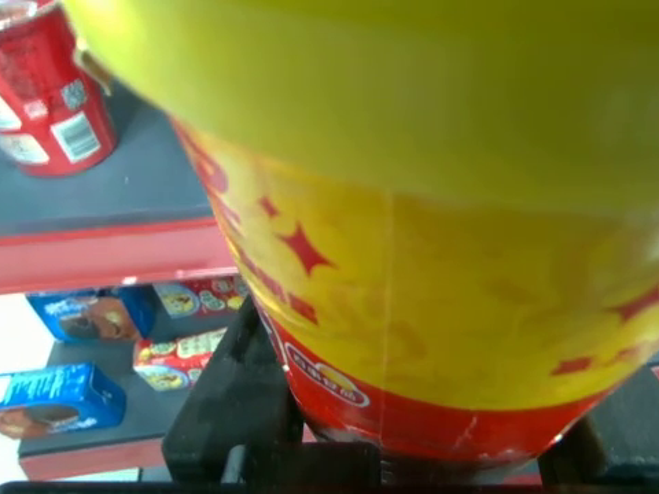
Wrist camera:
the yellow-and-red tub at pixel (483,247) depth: 3.7 centimeters
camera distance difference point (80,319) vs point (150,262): 35.3 centimeters
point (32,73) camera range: 26.8 centimeters
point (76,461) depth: 63.4 centimeters
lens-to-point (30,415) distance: 58.1 centimeters
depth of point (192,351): 59.8 centimeters
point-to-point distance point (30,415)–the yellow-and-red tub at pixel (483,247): 69.4 centimeters
